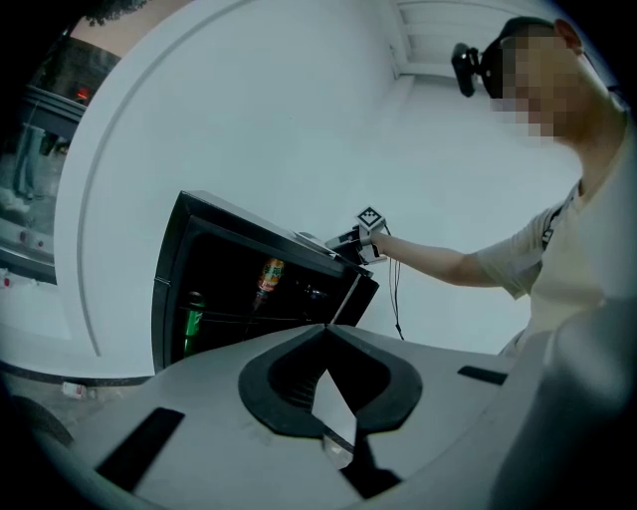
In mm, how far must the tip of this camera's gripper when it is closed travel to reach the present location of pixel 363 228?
340

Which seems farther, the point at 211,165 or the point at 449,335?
the point at 449,335

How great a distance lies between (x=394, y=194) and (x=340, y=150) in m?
0.359

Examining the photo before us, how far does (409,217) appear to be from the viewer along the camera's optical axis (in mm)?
641

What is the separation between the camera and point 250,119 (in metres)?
0.379

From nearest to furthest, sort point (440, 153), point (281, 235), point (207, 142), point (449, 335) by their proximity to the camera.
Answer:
point (281, 235), point (207, 142), point (449, 335), point (440, 153)

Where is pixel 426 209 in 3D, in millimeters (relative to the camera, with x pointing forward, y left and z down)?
(605, -495, -200)

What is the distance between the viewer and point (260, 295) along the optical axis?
0.396m

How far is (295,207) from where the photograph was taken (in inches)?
25.72

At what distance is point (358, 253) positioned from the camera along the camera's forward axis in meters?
0.434

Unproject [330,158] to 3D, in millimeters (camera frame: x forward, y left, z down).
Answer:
(678, -51, -467)

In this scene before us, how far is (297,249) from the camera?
0.779 ft

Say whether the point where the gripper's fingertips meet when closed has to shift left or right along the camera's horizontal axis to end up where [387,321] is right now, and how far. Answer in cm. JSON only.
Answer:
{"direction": "right", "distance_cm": 28.5}

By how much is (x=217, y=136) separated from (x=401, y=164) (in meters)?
0.840

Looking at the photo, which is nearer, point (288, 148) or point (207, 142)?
point (207, 142)

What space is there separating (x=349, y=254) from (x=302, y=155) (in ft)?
1.539

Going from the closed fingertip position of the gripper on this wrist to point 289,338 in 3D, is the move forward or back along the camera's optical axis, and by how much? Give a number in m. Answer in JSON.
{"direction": "back", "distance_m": 0.026}

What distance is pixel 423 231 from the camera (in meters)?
0.600

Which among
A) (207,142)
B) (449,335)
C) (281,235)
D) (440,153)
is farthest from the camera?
(440,153)

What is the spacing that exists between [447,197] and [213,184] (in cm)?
95.6

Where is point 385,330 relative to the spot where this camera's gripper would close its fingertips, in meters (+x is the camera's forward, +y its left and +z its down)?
(0.477, -0.278, 0.289)

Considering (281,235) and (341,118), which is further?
(341,118)

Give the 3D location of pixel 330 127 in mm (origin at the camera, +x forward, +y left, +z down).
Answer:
(605, -50, -604)

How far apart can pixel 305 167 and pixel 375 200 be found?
38.8cm

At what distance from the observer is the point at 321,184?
70.0 centimetres

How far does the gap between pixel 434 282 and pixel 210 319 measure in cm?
86.0

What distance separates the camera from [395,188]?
0.689 m
